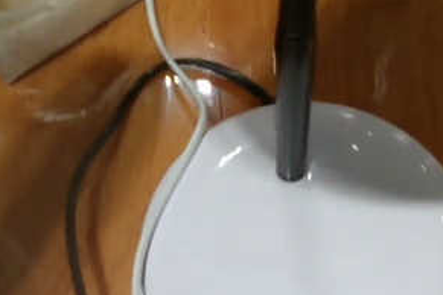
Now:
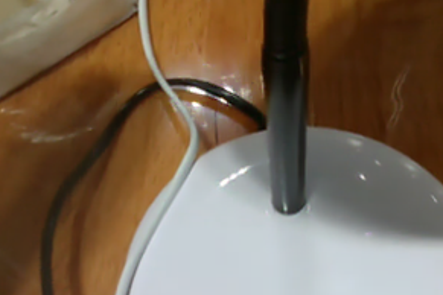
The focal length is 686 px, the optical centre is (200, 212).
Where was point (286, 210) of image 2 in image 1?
[289, 179]
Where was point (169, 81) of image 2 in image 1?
[177, 60]
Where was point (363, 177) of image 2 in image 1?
[355, 147]
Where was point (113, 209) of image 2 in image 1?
[127, 180]
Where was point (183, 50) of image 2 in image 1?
[188, 32]
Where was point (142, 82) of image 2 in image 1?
[150, 62]
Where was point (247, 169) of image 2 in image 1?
[251, 142]
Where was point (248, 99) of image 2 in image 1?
[250, 77]
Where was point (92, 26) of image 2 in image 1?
[102, 10]
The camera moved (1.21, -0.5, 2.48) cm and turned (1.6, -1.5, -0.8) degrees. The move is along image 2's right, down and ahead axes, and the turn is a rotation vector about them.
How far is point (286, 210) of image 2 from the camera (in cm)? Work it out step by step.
Same point in image 1: (289, 179)
Lens distortion: small
Without the rotation = (289, 179) rotated by (-1.6, 1.5, 0.8) degrees = (308, 199)
Shift in x = 308 - 286 = 22 px
Pixels from centre = 308 - 200 = 108 px
Depth = (focal length * move right - pixels from centre * move ahead) / shift = (686 * 1.21 - 108 * 2.48) / 22 = (830.06 - 267.84) / 22 = 562.22 / 22 = 25.6 cm
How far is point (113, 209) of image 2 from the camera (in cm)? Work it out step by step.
Same point in image 1: (127, 180)
Lens distortion: small
Without the rotation = (127, 180) rotated by (-1.6, 1.5, 0.8) degrees = (145, 198)
Shift in x = 145 - 113 = 32 px
Pixels from centre = 145 - 200 = -55 px
Depth = (focal length * move right - pixels from centre * move ahead) / shift = (686 * 1.21 - (-55) * 2.48) / 32 = (830.06 - (-136.4)) / 32 = 966.46 / 32 = 30.2 cm
